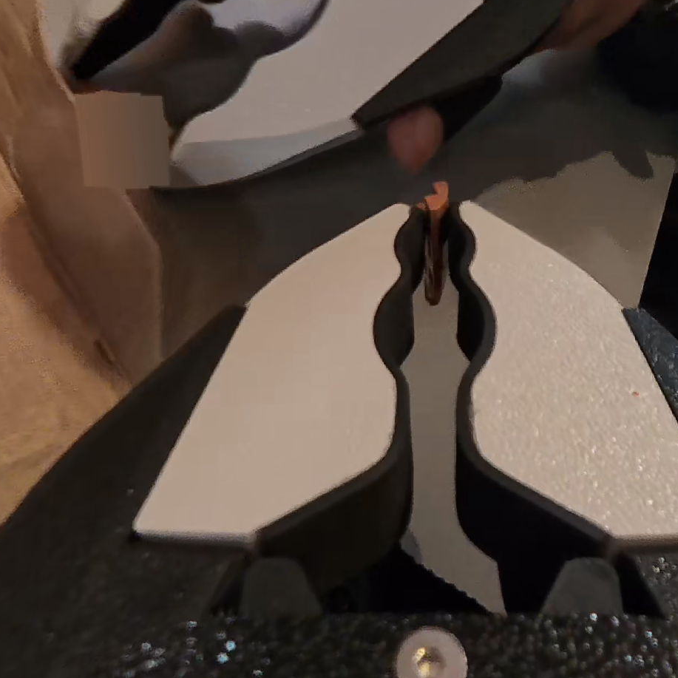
**How much farther from the camera is the surface at column 628, row 199 than the surface at column 382, row 505 in inches? Tell me briefly.**
7.9 in farther.

**Pick the farther one: the surface at column 146, row 4 or the surface at column 515, row 359. Tell me briefly.**
the surface at column 146, row 4

**For the log: distance between the surface at column 146, row 4 and the surface at column 413, row 36 in inches? Answer in a sentence.**
I get 2.6 in.

**Tell me the distance from the viewpoint to the surface at column 407, row 559. (Unit: inches) Tell me briefly.**
6.3 in from the camera.

**Tell me how far into the scene the surface at column 413, row 36 sits, measured from the camera. (Unit: inches) Tell me briefly.**
5.0 in or so.

**The surface at column 318, row 549 — depth in inches? Answer in a sentence.**
The camera is 2.8 in from the surface at column 318, row 549.

